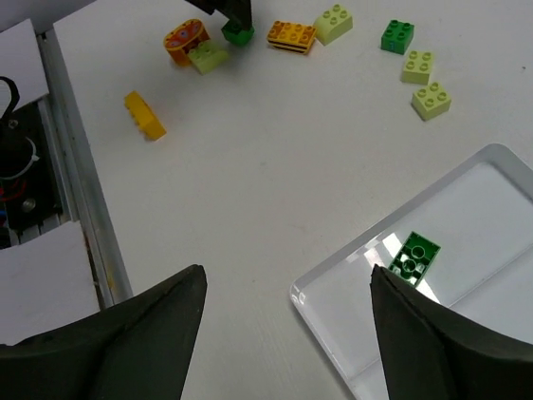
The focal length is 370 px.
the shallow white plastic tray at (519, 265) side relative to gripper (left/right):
Right
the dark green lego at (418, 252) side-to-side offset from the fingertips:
4.7 in to the right
